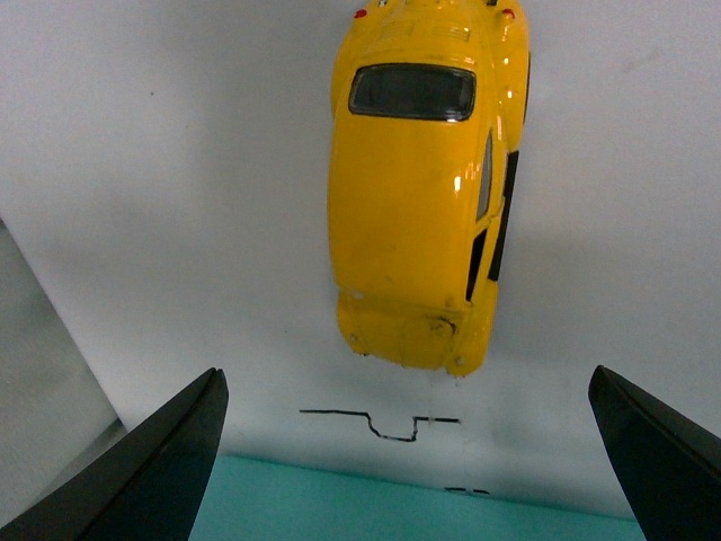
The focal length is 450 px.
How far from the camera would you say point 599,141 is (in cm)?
11.8

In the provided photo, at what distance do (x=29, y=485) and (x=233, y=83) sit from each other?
0.212 meters

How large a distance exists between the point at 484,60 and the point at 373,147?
0.029m

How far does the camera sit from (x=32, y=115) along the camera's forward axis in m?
0.169

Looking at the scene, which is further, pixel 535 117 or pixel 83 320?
pixel 83 320

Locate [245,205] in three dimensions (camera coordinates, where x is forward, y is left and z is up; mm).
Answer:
(161, 41, 25)

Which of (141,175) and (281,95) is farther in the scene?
(141,175)

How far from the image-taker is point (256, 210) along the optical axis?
16.0cm

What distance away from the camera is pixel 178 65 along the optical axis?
142mm

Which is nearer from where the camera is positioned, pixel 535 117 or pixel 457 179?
pixel 457 179

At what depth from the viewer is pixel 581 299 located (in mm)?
139

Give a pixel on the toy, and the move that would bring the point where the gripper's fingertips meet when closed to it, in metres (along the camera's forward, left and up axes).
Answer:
[423, 192], offset (-0.009, -0.004, 0.039)

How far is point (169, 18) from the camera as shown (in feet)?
0.446

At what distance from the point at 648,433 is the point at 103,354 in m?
0.241

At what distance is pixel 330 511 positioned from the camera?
0.661ft

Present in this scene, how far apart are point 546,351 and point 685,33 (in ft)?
0.312

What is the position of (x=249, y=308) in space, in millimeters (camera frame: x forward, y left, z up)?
(184, 45, -13)

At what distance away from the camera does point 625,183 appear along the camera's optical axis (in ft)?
0.397

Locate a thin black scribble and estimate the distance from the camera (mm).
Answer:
(371, 426), 196 mm
